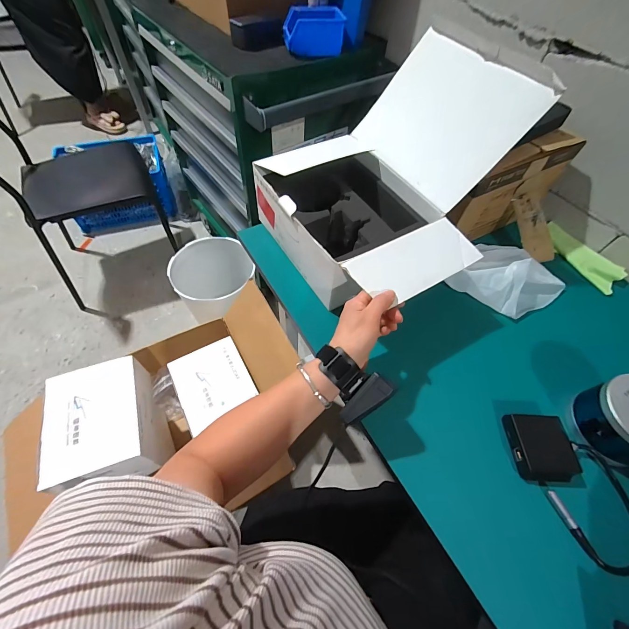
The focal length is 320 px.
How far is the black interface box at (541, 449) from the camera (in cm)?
42.0
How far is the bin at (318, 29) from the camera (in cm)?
77.9
